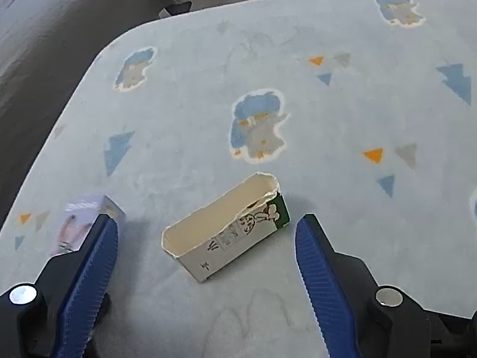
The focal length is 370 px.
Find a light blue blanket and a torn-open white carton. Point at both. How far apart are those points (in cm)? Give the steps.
Light blue blanket: pixel (461, 137), depth ≈ 24.6 cm
Torn-open white carton: pixel (215, 234), depth ≈ 22.9 cm
Difference in the image plane ≈ 20.9 cm
Depth difference = 24.6 - 22.9 = 1.7 cm
Total distance = √(difference in the image plane² + depth difference²) = √(20.9² + 1.7²) = 21.0 cm
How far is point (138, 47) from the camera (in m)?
0.514
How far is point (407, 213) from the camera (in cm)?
22.7
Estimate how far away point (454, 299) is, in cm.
17.4
